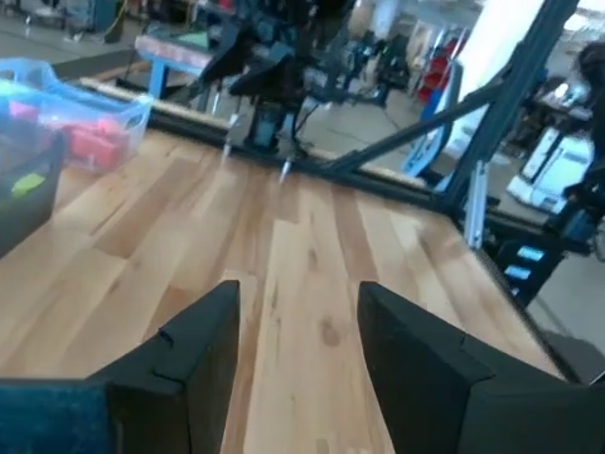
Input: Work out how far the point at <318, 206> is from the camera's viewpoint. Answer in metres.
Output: roughly 0.633 metres
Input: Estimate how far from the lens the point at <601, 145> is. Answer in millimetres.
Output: roughly 720 millimetres
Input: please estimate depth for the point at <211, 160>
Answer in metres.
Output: roughly 0.660 metres
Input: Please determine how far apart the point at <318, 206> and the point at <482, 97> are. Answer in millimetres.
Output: roughly 337 millimetres
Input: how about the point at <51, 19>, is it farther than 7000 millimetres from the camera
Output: no
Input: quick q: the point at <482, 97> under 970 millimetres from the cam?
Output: yes
